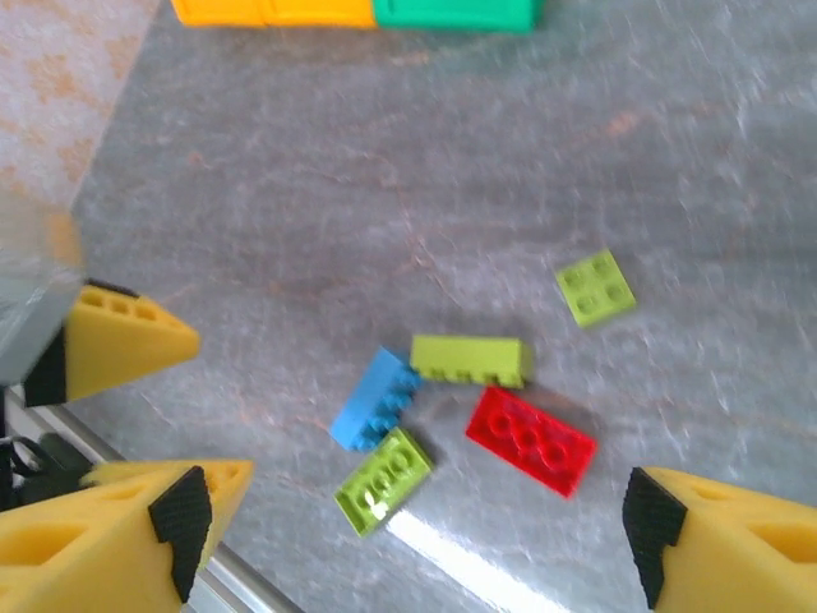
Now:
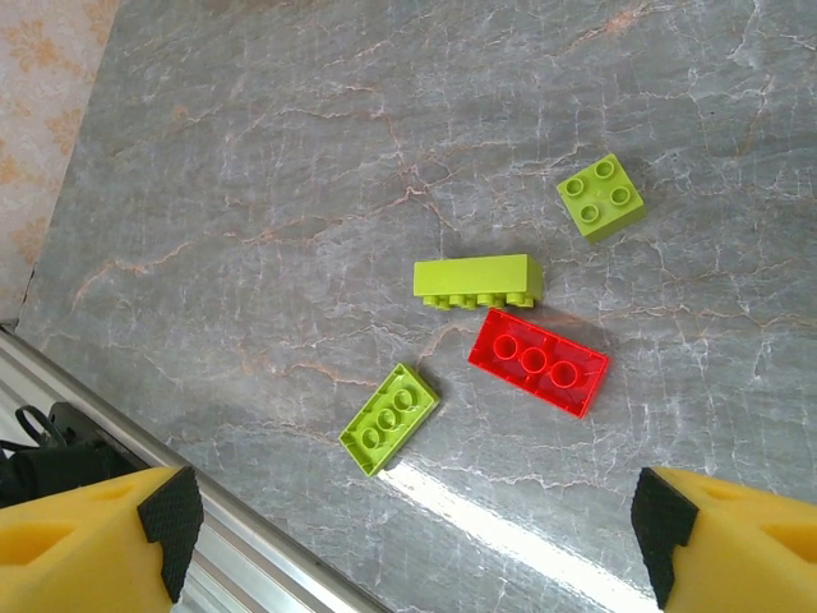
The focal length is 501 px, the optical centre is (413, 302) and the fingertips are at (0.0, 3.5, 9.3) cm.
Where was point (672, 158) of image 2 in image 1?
[662, 258]
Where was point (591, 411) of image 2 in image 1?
[578, 490]
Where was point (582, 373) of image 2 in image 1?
[571, 454]
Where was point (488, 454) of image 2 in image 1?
[477, 522]
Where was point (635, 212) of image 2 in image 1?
[626, 308]
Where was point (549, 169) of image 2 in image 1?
[548, 254]
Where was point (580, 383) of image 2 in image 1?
[568, 464]
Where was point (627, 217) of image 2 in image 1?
[619, 311]
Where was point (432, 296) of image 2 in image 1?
[428, 369]
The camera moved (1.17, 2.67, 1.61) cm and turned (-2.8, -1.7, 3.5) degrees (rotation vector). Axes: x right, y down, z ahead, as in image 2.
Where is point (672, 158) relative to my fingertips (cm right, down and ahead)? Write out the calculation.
Same point in image 1: (662, 258)
Lens distortion: small
Corrected for the turn = (662, 258) rotated by (2.8, 1.7, -3.5) degrees = (678, 216)
Disparity in y = 216 - 158 = 58 px
Pixels from centre = 216 - 302 = -86 px
Depth = (focal length * move down - pixels from centre * move ahead) / disparity = (501 * 2.67 - (-86) * 1.61) / 58 = (1337.67 - (-138.46)) / 58 = 1476.13 / 58 = 25.5 cm
Right of the camera = (x - centre x) * depth / focal length = (672 - 413) * 25.5 / 501 = 13.2 cm
Down from the camera = (y - centre y) * depth / focal length = (158 - 302) * 25.5 / 501 = -7.3 cm
From the fingertips = (right, down, depth) - fingertips = (13.2, -7.3, 25.5) - (0.0, 3.5, 9.3) = (13.2, -10.8, 16.2) cm
Between the fingers? no
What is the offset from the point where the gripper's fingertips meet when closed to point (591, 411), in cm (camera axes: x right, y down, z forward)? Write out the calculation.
Same point in image 1: (578, 490)
Lens distortion: small
Corrected for the turn = (578, 490) rotated by (2.8, 1.7, -3.5) degrees = (602, 454)
Disparity in y = 454 - 411 = 43 px
Pixels from centre = 454 - 302 = 152 px
Depth = (focal length * move down - pixels from centre * move ahead) / disparity = (501 * 2.67 - 152 * 1.61) / 43 = (1337.67 - 244.72) / 43 = 1092.95 / 43 = 25.4 cm
Right of the camera = (x - centre x) * depth / focal length = (591 - 413) * 25.4 / 501 = 9.0 cm
Down from the camera = (y - centre y) * depth / focal length = (411 - 302) * 25.4 / 501 = 5.5 cm
From the fingertips = (right, down, depth) - fingertips = (9.0, 5.5, 25.4) - (0.0, 3.5, 9.3) = (9.0, 2.0, 16.1) cm
Between the fingers? no
